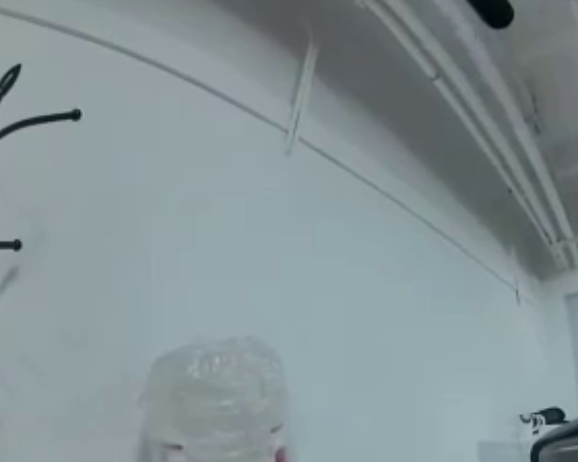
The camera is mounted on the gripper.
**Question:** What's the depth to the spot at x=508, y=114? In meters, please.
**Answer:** About 1.500 meters from the camera.

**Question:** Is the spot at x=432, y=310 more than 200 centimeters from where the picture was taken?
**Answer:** No.

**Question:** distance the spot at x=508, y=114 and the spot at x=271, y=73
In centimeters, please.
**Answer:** Straight line: 122.9 centimeters.

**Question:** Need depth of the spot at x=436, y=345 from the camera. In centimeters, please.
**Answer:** It's 125.4 centimeters away.

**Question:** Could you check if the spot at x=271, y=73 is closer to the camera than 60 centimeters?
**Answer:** No.

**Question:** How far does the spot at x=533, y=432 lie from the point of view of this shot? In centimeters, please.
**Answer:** 71.6 centimeters or so.

